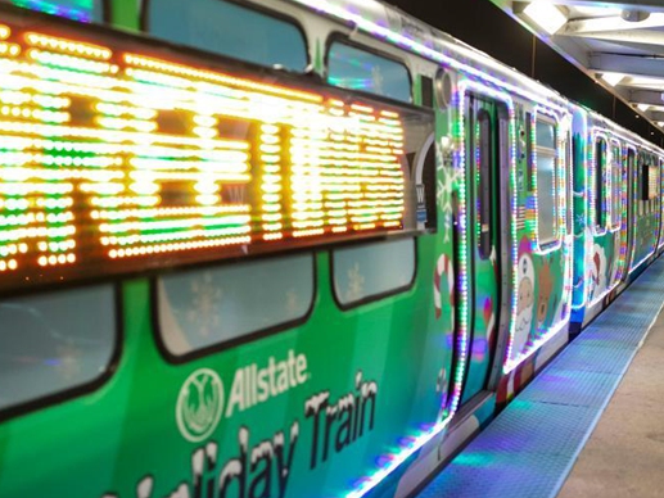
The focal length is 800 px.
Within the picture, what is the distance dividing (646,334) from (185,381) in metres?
6.78

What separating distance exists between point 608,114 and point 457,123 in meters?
5.81

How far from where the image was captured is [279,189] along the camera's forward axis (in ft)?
7.38

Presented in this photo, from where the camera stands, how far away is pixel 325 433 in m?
2.59

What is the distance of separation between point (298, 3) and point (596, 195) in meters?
6.10

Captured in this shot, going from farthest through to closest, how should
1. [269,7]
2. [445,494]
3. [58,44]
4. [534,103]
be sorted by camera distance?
[534,103], [445,494], [269,7], [58,44]

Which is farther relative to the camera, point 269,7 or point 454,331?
point 454,331

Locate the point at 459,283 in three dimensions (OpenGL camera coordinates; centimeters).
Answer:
(60, -16, -375)

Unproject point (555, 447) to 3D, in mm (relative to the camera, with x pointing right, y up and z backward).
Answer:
(1236, -1098, -4338)

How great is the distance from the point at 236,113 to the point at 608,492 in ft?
9.00

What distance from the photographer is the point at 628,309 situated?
927 centimetres

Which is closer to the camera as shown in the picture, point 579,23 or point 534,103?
point 534,103

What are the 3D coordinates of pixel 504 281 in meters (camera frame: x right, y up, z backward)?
(1.02, -0.19, -4.68)

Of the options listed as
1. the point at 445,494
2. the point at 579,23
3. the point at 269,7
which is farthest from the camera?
the point at 579,23

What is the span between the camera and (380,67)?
2953 mm

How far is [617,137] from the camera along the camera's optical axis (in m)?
9.02

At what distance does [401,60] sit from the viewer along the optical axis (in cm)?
315

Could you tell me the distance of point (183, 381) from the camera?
73.4 inches

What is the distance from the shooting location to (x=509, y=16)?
499 cm

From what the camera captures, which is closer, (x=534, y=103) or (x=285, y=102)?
(x=285, y=102)

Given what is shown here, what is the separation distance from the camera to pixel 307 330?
2424 millimetres

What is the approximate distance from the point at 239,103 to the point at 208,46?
0.51ft

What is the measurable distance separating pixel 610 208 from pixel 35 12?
7883mm
